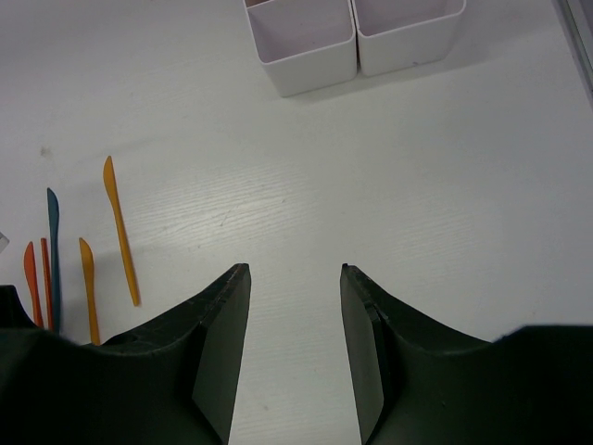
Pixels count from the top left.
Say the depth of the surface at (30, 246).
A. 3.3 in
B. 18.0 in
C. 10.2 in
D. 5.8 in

B

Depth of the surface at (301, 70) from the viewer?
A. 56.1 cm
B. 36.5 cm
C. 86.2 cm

B

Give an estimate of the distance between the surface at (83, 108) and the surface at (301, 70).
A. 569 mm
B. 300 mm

B

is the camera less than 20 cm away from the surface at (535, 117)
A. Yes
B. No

B

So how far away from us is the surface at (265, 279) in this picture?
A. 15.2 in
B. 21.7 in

A

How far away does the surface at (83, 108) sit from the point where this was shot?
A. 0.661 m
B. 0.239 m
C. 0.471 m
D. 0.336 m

C

